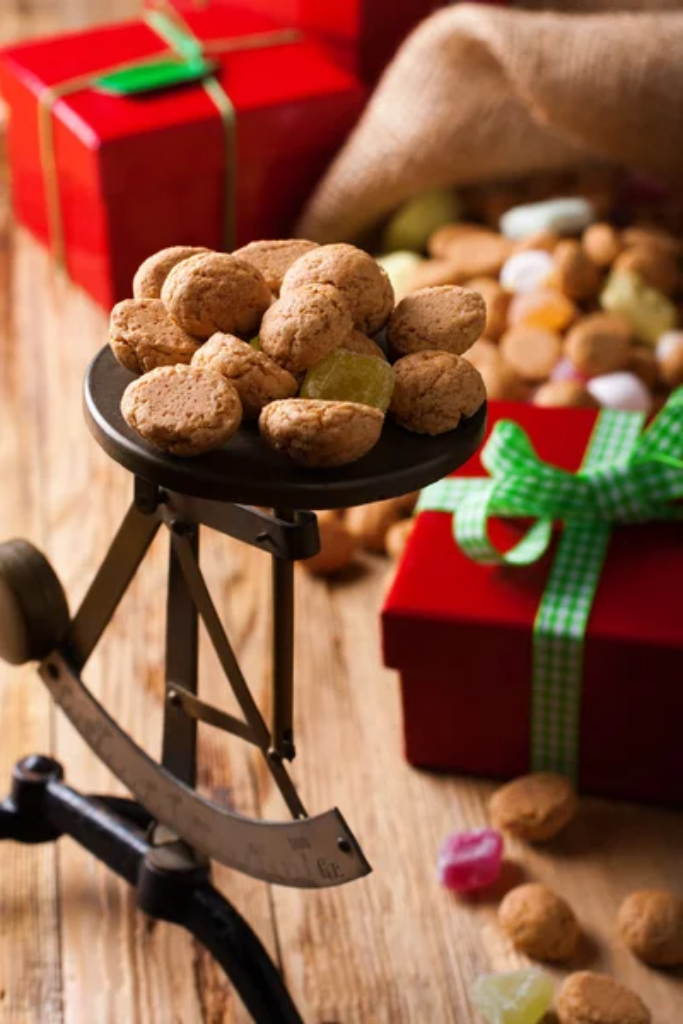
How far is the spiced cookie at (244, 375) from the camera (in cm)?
50.2
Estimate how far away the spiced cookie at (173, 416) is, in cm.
49.2
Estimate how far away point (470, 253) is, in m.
0.86
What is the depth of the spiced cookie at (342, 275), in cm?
51.3
